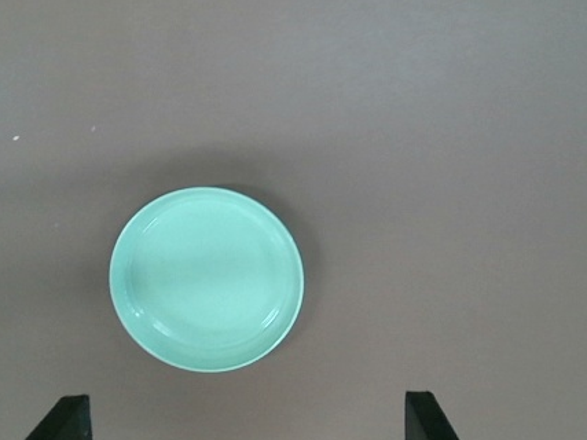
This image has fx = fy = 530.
is point 567,186 closer than 200 mm to the camera
Write 1 for yes and 0 for no. 0
How far from point 202,248 is point 391,91? Tell me briefly. roughly 249 mm
How far away does point 436,303 sit from the point where this was shot? Tell me briefly. Looks like 570 mm.
What's the spatial distance between point 567,186 and point 436,303? Tell me briefly. Close to 178 mm.
How much is the distance from point 242,253 to point 209,338? Tell me briefly. About 103 mm apart.
please estimate depth for point 242,253
Tell me briefly. Somewhere near 559 mm.
